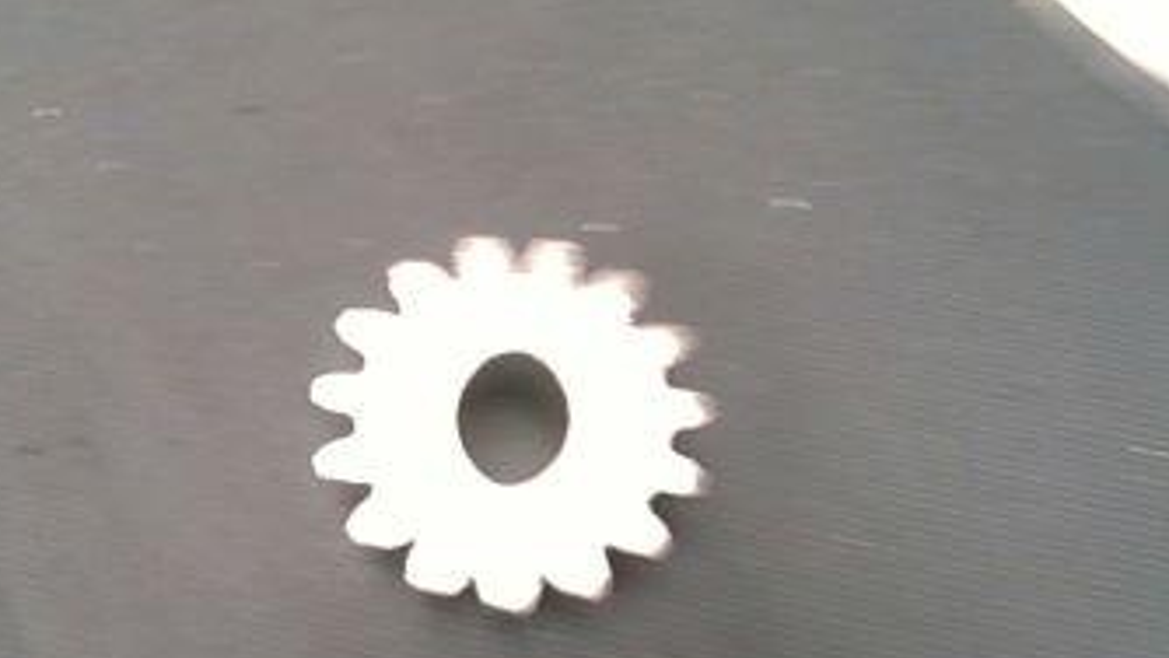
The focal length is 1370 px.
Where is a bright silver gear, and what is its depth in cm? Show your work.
Position in the image: (509, 537)
Endpoints: (351, 425), (701, 425)
Size in pixels = 701 − 351 = 350 px
True size ≈ 3.8 cm
Distance from the camera = focal length × true size / size in pixels = 1370 × 3.8 / 350 = 14.9 cm
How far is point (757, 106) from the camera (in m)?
0.179
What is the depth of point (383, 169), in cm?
17.6
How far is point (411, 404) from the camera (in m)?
0.148
